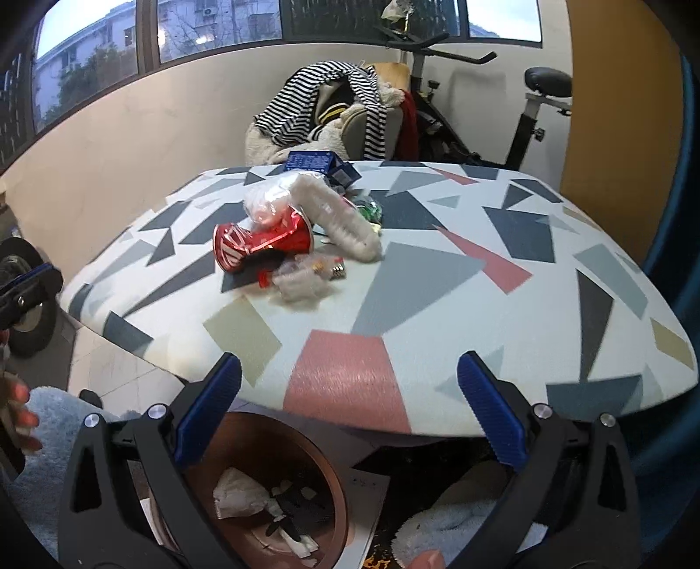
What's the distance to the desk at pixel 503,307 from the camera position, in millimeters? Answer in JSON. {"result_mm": 205}
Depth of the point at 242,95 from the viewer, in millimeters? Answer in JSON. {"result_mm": 937}
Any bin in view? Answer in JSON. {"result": true}
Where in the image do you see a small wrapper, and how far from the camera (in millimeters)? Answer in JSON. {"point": [306, 276], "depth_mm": 228}
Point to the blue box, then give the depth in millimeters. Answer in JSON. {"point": [311, 161], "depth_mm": 386}
